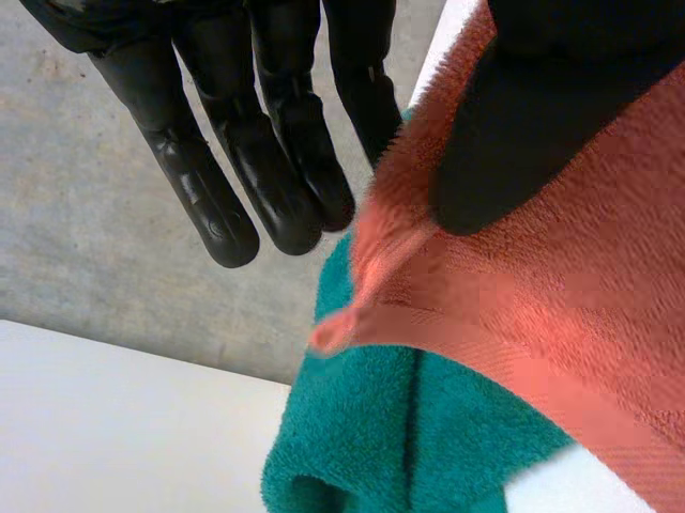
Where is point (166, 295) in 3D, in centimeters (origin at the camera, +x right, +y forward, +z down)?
(-23.8, 56.2, 4.8)

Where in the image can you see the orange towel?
[578,310]

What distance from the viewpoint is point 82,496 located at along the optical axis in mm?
377

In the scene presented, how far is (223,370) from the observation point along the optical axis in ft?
1.979

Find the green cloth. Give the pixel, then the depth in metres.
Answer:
[407,437], 0.213 metres

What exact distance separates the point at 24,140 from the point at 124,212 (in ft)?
0.434

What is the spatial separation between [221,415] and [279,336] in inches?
5.40

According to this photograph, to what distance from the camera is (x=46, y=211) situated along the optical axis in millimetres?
510

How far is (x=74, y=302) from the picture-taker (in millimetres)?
547

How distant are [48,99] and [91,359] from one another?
0.314m

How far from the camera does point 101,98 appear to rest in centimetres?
48.6

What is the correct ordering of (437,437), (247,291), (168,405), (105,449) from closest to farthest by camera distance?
1. (437,437)
2. (105,449)
3. (168,405)
4. (247,291)

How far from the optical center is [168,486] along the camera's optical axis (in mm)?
401

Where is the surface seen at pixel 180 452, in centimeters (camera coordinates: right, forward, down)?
(-17.2, 44.1, 20.4)

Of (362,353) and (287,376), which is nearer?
(362,353)

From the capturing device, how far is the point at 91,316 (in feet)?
1.821

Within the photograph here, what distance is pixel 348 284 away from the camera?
0.277 meters

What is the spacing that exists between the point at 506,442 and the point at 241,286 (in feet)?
1.494

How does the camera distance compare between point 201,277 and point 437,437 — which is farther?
point 201,277
